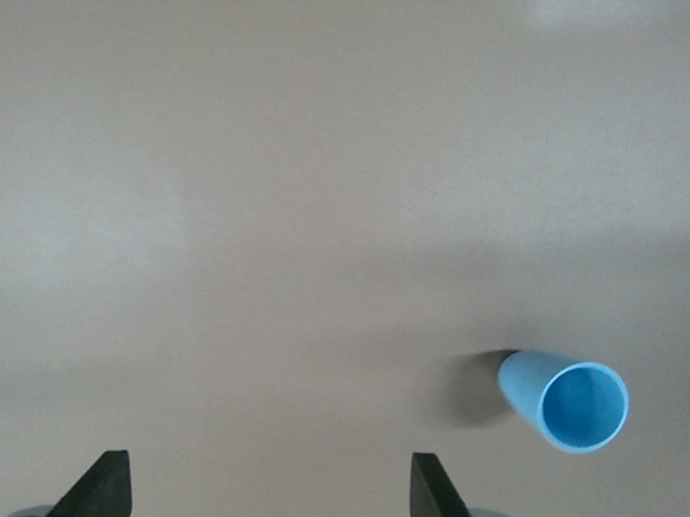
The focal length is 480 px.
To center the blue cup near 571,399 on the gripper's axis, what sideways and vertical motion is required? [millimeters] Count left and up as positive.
(-279, -62)
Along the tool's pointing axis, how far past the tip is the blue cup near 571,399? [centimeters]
30.2
